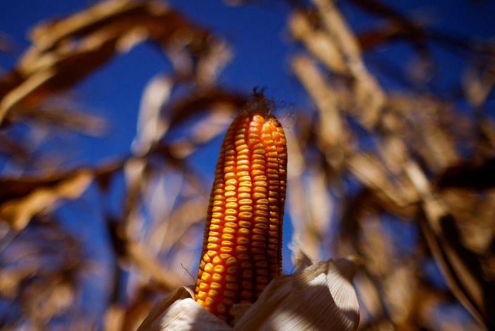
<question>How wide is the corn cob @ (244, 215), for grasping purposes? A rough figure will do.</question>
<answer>48 millimetres</answer>
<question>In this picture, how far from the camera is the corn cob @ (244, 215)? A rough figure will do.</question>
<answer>222 millimetres</answer>
